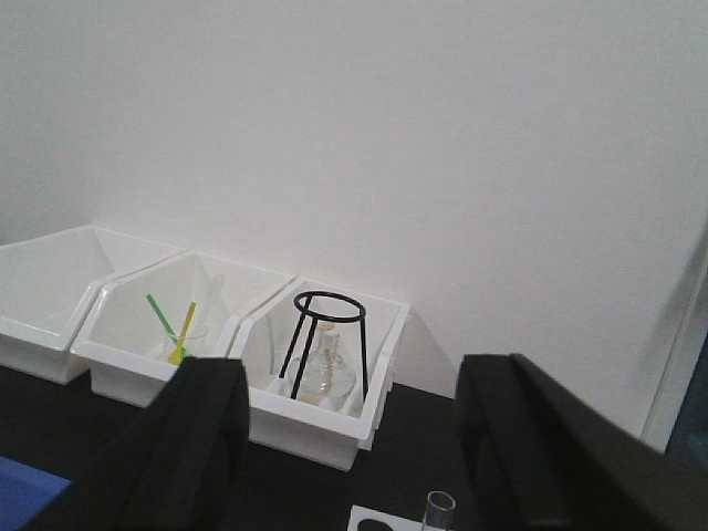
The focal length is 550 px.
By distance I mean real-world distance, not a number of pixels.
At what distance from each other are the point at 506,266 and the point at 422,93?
234 millimetres

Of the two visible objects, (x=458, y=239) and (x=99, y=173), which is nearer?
(x=458, y=239)

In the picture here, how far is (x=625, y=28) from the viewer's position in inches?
23.65

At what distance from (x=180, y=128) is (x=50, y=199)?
0.233m

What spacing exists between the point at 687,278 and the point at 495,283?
8.42 inches

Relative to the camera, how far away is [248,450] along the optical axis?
21.23 inches

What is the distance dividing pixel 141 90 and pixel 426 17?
38.0cm

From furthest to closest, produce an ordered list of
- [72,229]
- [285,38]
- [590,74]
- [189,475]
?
1. [72,229]
2. [285,38]
3. [590,74]
4. [189,475]

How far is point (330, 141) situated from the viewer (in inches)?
27.11

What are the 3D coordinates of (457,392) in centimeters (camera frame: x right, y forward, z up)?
(2.1, 11.6, -3.1)

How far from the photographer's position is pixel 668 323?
0.652m

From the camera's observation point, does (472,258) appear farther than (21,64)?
No

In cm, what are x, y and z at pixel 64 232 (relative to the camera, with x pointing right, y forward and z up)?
(-38.5, 72.2, 1.9)

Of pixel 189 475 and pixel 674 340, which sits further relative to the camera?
pixel 674 340

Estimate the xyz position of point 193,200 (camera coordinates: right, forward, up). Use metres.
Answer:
(-0.224, 0.742, 0.063)

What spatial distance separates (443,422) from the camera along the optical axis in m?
0.663

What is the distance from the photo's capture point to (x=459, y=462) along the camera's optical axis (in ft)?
1.937

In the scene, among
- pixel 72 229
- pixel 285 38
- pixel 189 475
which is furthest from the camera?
pixel 72 229

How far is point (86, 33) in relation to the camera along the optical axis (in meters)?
0.723

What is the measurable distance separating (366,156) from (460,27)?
183 millimetres

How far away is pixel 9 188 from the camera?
2.609 ft

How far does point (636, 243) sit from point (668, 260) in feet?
0.131

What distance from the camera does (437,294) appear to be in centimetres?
70.1
